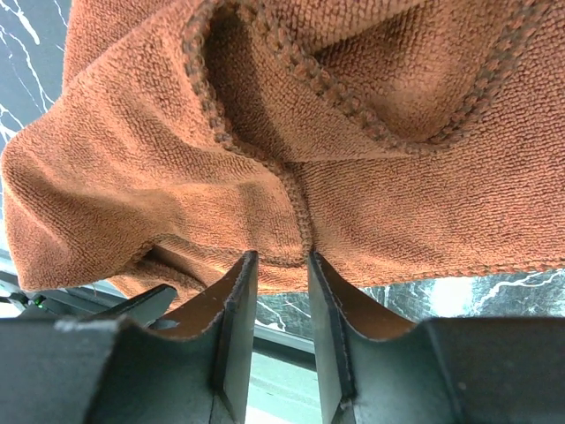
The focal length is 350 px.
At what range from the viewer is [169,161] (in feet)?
0.375

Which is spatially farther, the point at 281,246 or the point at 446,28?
the point at 281,246

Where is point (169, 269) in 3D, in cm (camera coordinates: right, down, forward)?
(-6.7, 3.1, 19.8)

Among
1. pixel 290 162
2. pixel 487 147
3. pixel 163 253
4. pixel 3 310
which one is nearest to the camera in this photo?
pixel 487 147

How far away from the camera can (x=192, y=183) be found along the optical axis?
0.406 ft

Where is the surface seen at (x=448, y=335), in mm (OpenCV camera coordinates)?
(16, 12, 34)

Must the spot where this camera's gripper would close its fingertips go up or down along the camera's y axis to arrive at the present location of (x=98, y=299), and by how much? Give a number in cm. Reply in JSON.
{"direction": "down", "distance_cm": 5.9}

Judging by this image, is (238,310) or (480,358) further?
(238,310)

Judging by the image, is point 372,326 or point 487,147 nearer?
point 372,326

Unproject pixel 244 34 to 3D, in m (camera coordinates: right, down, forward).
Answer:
(-0.009, -0.041, 0.077)

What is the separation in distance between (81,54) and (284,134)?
2.94 inches

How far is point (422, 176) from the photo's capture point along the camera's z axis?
10.8 cm

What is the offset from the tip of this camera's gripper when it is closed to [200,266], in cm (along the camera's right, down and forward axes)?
(-4.6, 0.9, 4.5)

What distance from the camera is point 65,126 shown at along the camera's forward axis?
4.58 inches

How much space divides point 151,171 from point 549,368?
117 mm

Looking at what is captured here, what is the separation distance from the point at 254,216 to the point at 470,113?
0.287 feet

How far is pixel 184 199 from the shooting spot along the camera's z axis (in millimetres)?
152

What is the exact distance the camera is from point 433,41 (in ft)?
0.251

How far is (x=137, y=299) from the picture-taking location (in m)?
0.197

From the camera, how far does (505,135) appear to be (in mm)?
90

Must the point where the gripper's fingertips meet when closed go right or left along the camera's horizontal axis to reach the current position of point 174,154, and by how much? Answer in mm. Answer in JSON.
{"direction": "left", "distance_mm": 35}

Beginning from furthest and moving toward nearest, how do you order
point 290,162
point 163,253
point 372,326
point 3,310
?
point 3,310 > point 163,253 > point 290,162 > point 372,326

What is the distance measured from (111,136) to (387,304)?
13.2 cm

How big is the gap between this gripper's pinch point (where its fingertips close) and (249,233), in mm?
19

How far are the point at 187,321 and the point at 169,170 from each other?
59mm

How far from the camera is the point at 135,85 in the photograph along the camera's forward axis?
0.093 meters

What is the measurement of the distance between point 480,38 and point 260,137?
57mm
